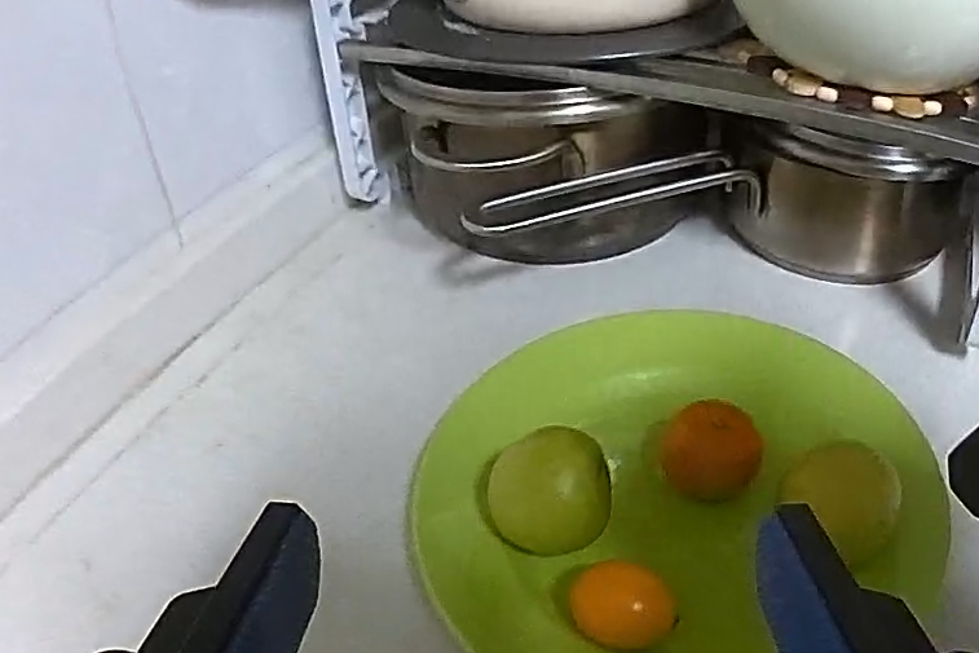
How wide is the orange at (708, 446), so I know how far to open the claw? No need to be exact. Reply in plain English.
I'd say 42 millimeters.

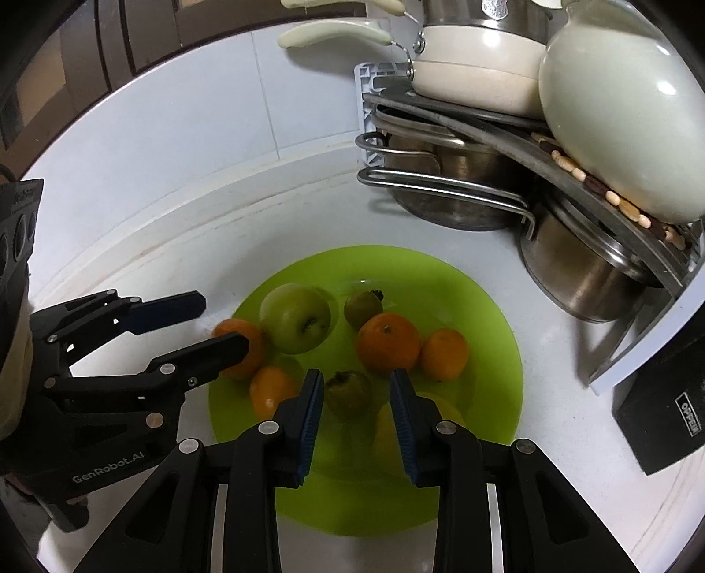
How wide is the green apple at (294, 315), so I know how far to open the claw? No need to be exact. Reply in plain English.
I'd say 45 millimeters.

